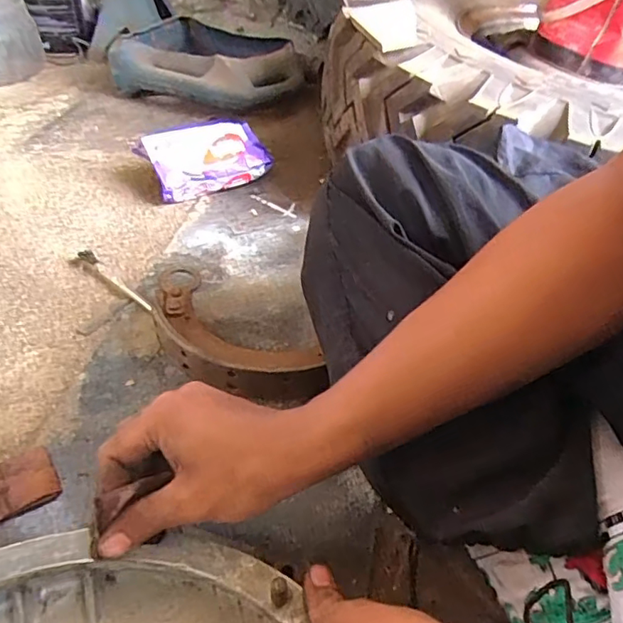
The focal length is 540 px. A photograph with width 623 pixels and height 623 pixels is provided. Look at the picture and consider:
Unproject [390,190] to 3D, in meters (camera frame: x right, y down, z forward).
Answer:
(0.059, -0.089, 0.402)

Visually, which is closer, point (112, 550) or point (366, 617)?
point (366, 617)

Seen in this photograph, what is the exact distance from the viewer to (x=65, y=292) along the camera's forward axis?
1.916 feet

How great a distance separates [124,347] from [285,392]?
0.170m

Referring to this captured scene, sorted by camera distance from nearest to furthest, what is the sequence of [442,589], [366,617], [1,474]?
[366,617], [442,589], [1,474]

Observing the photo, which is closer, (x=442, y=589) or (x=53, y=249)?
(x=442, y=589)

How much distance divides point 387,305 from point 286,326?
207 mm

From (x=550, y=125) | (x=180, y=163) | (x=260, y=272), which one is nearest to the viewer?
(x=550, y=125)

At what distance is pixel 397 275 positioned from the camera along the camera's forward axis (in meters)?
0.378

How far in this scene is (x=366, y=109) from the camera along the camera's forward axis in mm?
635

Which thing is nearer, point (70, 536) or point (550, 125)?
point (70, 536)

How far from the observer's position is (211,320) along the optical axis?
56.4 cm

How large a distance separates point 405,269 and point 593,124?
0.291m

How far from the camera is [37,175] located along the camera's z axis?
2.488 ft

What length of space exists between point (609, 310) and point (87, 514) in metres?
0.388

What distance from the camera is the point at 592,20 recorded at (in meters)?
0.665

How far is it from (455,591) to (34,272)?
0.526 meters

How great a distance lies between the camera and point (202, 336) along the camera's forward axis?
51.9cm

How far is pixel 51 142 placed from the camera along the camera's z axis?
0.826 meters

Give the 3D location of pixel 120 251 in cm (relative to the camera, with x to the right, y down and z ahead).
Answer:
(-22.5, -7.0, 64.8)

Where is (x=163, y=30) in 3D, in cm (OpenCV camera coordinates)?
(-26.7, -50.7, 101.2)

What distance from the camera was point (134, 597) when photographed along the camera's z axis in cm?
35.4

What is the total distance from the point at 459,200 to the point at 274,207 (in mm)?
387
